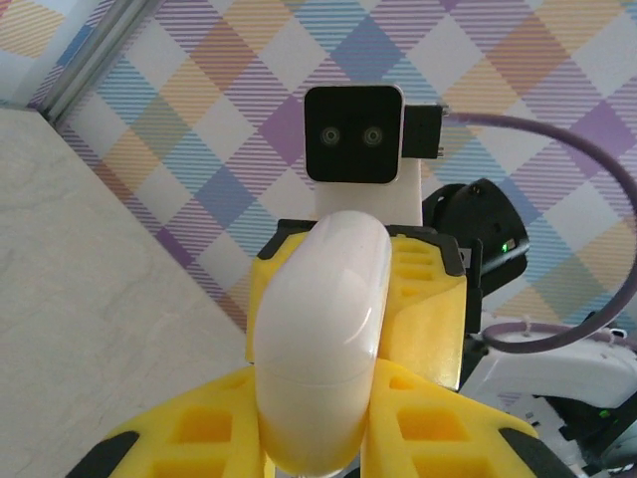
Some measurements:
Operator: Camera-to-point (43,134) range? Reply in plain English.
Robot: Point (43,134) is at a depth of 0.639 m.
Operator: What is the depth value of point (39,52)? Reply in plain English.
Robot: The camera's distance to point (39,52) comes out to 0.617 m.
Operator: How far does the camera sit from point (211,424)? Reply in plain English.
Robot: Relative to the camera, point (211,424) sits at a depth of 0.068 m.
Operator: Point (559,73) and point (493,307): how much farther off is the second one? Reply in plain English.
Robot: The depth offset of point (493,307) relative to point (559,73) is 0.099 m.
Operator: How much distance separates the camera from point (372,418)? Reply in plain English.
Robot: Relative to the camera, point (372,418) sits at a depth of 0.064 m.
Operator: What depth does the camera see point (327,251) at? Reply in plain English.
Robot: The image puts point (327,251) at a depth of 0.072 m.
